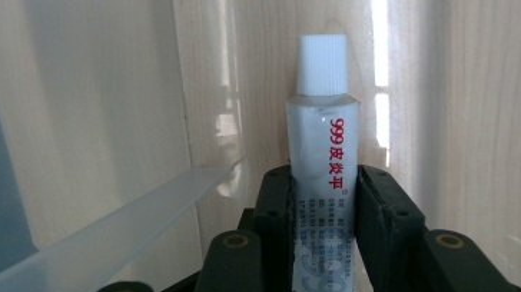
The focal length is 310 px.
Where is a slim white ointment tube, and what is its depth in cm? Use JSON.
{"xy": [321, 193], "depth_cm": 8.7}
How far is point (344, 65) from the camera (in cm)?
8.3
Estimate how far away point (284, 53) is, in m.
0.113
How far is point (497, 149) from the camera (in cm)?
11.9
